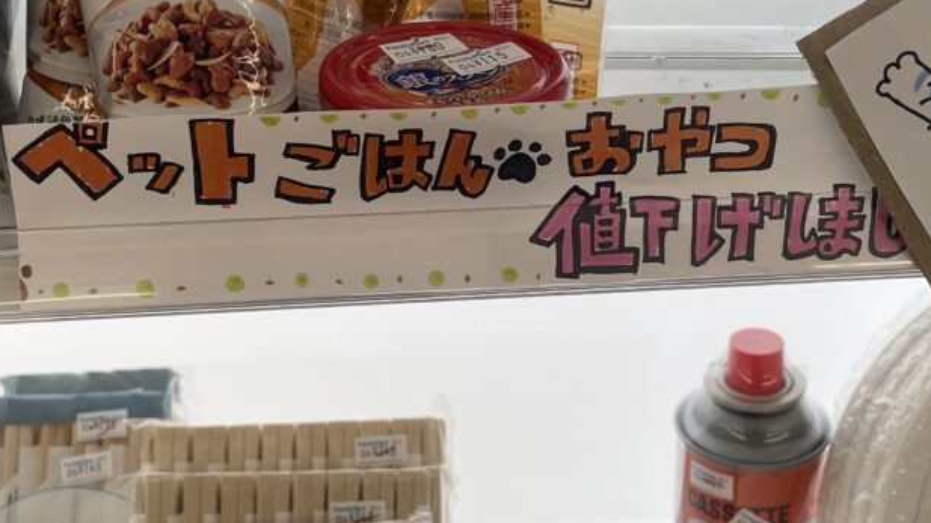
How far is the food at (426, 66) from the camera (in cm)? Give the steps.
Endpoints: (318, 69), (562, 58)
Physical size ≈ 7.0 cm
Apparent size = √((562 − 318)² + (69 − 58)²) = 244 px
Focal length ≈ 1450 px
Depth = focal length × physical size ÷ apparent size = 1450 × 7.0 ÷ 244 = 41.6 cm
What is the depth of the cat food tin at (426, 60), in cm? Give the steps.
Endpoints: (318, 70), (562, 59)
Physical size ≈ 7.0 cm
Apparent size = √((562 − 318)² + (70 − 59)²) = 244 px
Depth = focal length × physical size ÷ apparent size = 1450 × 7.0 ÷ 244 = 41.6 cm
